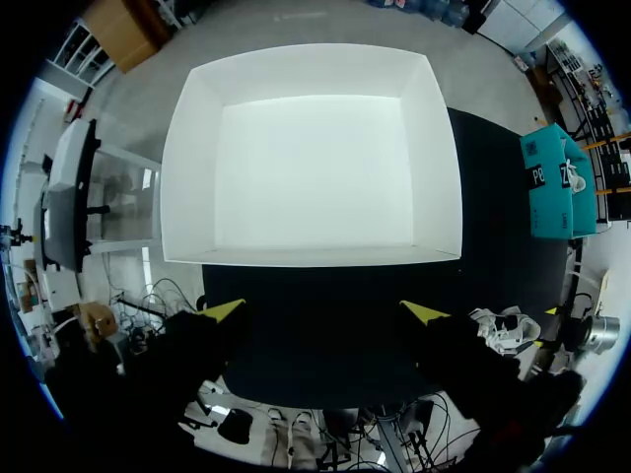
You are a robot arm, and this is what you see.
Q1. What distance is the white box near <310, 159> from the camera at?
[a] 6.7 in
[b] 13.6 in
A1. b

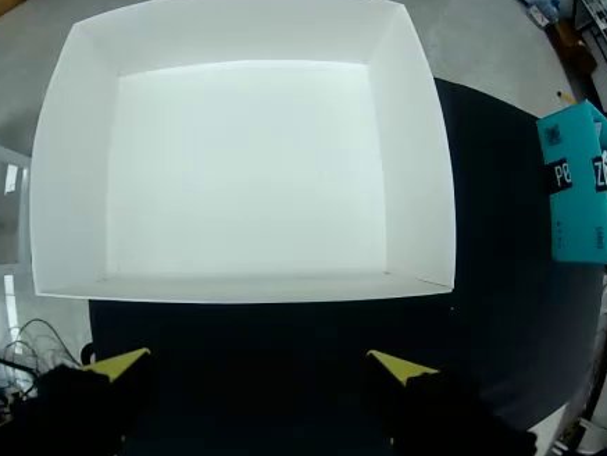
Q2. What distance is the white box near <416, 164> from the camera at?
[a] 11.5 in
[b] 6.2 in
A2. a

